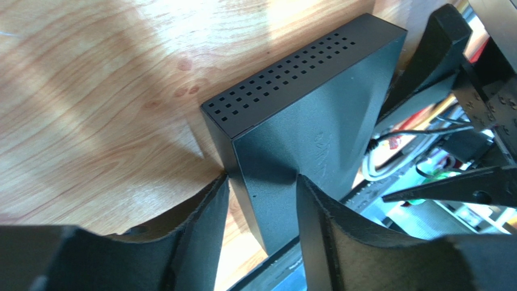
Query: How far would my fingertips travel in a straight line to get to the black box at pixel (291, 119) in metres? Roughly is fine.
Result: Around 0.05 m.
